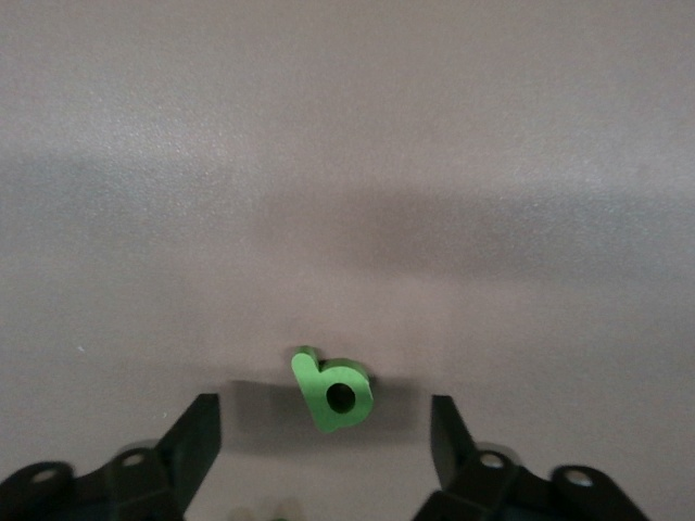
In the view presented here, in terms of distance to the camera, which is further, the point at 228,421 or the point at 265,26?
the point at 228,421

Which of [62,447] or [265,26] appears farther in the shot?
[62,447]

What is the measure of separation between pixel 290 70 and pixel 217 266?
74mm

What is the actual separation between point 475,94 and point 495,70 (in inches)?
0.42

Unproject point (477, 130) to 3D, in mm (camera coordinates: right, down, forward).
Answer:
(44, -47, 146)

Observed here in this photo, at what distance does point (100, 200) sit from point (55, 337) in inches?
2.20

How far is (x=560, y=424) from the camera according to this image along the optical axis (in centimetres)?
16.2

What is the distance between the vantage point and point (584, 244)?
0.15 metres

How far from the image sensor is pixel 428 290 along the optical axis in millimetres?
155

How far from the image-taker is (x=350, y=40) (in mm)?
142

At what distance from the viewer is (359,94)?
14.4 cm

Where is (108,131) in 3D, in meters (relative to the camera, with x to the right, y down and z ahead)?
(-0.086, -0.047, 0.147)

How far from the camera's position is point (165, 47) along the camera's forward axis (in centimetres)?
14.2

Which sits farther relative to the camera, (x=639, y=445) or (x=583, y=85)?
(x=639, y=445)

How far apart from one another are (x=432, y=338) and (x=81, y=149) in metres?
0.14

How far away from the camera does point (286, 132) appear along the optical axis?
0.15 m

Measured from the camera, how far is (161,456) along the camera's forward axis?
0.378 ft
